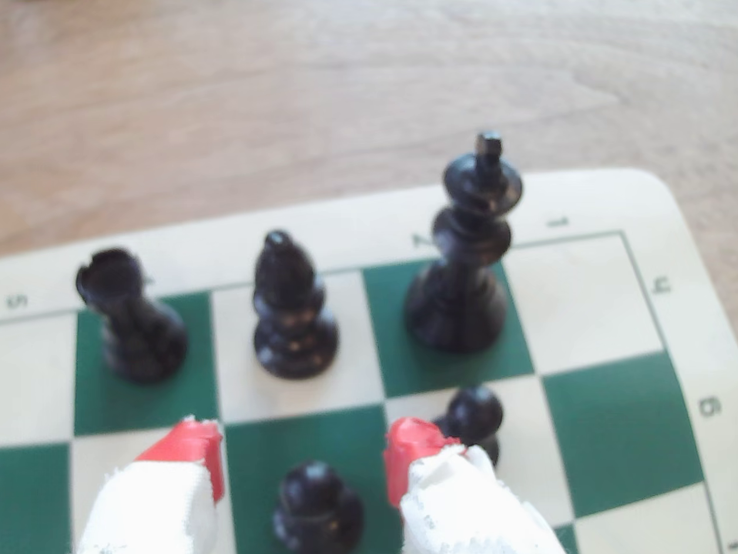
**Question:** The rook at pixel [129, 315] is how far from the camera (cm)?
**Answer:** 15

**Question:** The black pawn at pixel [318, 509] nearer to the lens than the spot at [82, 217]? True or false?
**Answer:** True

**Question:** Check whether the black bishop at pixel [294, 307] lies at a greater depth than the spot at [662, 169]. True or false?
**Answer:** False

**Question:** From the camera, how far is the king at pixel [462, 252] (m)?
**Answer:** 0.15

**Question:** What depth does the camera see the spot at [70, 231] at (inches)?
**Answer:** 8

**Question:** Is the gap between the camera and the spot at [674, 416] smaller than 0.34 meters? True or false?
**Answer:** True

